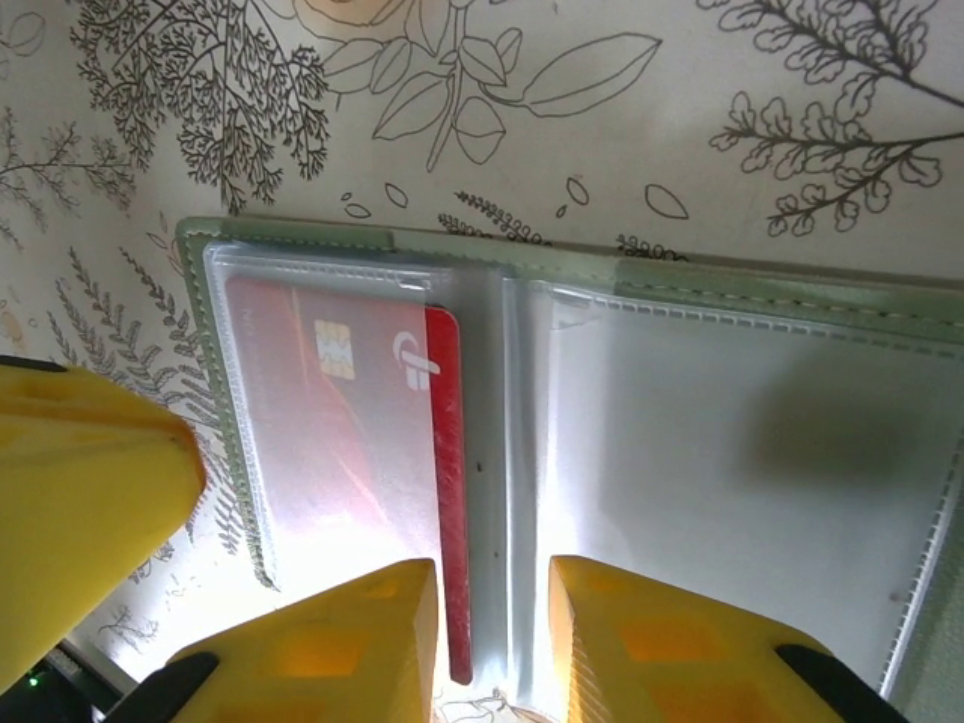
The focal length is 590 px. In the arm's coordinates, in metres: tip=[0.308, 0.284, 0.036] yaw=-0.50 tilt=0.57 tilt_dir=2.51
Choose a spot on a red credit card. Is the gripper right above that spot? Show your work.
Red credit card: pixel (350, 377)
Spot straight below the gripper: (537, 534)
Error right in the picture ≈ -0.037 m
Error up in the picture ≈ 0.026 m
Picture right, in the arm's axes = (cos(yaw), sin(yaw)) = (cos(-0.50), sin(-0.50)) = (0.878, -0.479)
Picture up, in the arm's axes = (-sin(yaw), cos(yaw)) = (0.479, 0.878)
Move = error right × picture right + error up × picture up = -0.037 × (0.878, -0.479) + 0.026 × (0.479, 0.878) = (-0.020, 0.041) m
New position = tip + move = (0.308, 0.284) + (-0.020, 0.041) = (0.288, 0.325) m
Length of the move = √((-0.020)² + 0.041²) = 0.046 m
Lined up (within 0.02 m)? 0.046 ≥ 0.02, so no
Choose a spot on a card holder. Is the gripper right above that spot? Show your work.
Card holder: pixel (695, 430)
Spot straight below the gripper: (537, 534)
Error right in the picture ≈ 0.024 m
Error up in the picture ≈ 0.027 m
Picture right, in the arm's axes = (cos(yaw), sin(yaw)) = (cos(-0.50), sin(-0.50)) = (0.878, -0.479)
Picture up, in the arm's axes = (-sin(yaw), cos(yaw)) = (0.479, 0.878)
Move = error right × picture right + error up × picture up = 0.024 × (0.878, -0.479) + 0.027 × (0.479, 0.878) = (0.034, 0.012) m
New position = tip + move = (0.308, 0.284) + (0.034, 0.012) = (0.342, 0.296) m
Length of the move = √(0.034² + 0.012²) = 0.036 m
Lined up (within 0.02 m)? 0.036 ≥ 0.02, so no
